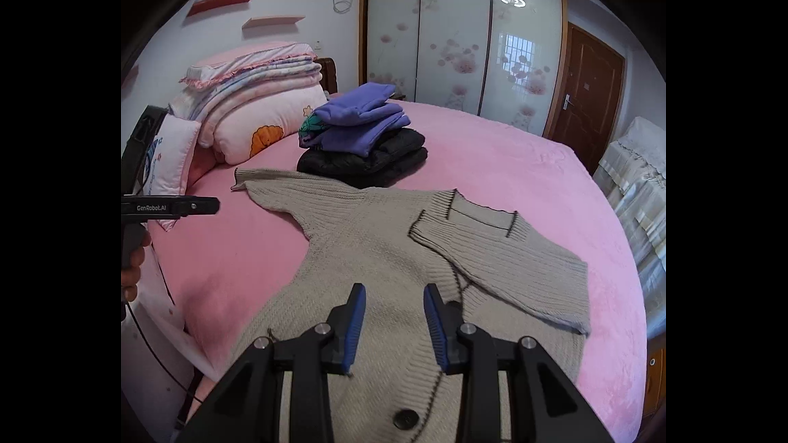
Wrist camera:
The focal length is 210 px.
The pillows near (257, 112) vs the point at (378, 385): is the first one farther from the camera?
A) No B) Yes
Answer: B
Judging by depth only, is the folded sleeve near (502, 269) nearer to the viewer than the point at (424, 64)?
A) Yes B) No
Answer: A
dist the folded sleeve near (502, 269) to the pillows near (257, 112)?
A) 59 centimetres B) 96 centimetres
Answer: B
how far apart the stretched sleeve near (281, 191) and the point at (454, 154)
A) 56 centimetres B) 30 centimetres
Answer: A
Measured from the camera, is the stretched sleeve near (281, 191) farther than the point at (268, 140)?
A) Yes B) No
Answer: B
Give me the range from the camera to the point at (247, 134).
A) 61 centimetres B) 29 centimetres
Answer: A
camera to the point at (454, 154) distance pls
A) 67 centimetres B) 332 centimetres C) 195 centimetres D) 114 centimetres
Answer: A
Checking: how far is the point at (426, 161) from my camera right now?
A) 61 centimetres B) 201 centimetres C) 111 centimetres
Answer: A
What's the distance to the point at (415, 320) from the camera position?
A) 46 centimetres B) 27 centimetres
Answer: B
